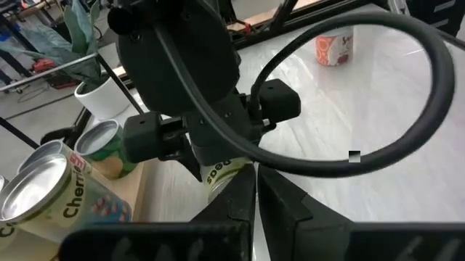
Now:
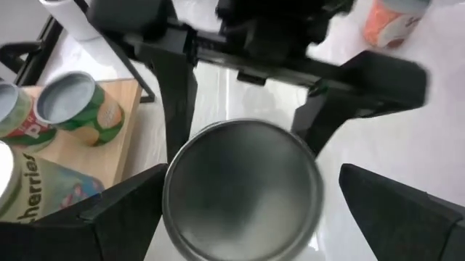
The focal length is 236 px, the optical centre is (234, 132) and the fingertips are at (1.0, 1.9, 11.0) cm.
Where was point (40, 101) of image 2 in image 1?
[79, 144]
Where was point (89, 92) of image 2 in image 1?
[113, 131]
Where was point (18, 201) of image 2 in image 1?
[67, 190]
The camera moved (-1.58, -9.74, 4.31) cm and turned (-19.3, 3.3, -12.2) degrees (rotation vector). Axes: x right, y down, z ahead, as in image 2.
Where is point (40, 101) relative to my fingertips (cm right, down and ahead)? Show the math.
Same point in image 1: (79, 144)
Lens distortion: small
With the camera's turn undone = (79, 144) rotated by (19.3, -3.3, 12.2) degrees = (57, 23)
Parallax in y = 23 - 101 = -78 px
Pixels from centre = 23 - 132 = -109 px
Depth = (focal length * move down - pixels from centre * move ahead) / parallax = (236 * (-9.74) - (-109) * 4.31) / (-78) = (-2298.64 - (-469.79)) / (-78) = -1828.85 / (-78) = 23.4 cm
Right of the camera: about -19.5 cm
Down from the camera: about -3.2 cm
From the fingertips = (right, down, depth) - fingertips = (-19.5, -3.2, 23.4) - (1.0, 1.9, 11.0) = (-20.5, -5.1, 12.4) cm
Between the fingers? no
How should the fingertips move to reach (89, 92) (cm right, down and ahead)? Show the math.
Same point in image 1: (113, 131)
Lens distortion: small
With the camera's turn undone = (113, 131) rotated by (19.3, -3.3, 12.2) degrees = (97, 16)
Parallax in y = 16 - 92 = -76 px
Pixels from centre = 16 - 132 = -116 px
Depth = (focal length * move down - pixels from centre * move ahead) / parallax = (236 * (-9.74) - (-116) * 4.31) / (-76) = (-2298.64 - (-499.96)) / (-76) = -1798.68 / (-76) = 23.7 cm
Right of the camera: about -14.8 cm
Down from the camera: about -4.1 cm
From the fingertips = (right, down, depth) - fingertips = (-14.8, -4.1, 23.7) - (1.0, 1.9, 11.0) = (-15.8, -6.0, 12.7) cm
Between the fingers? no
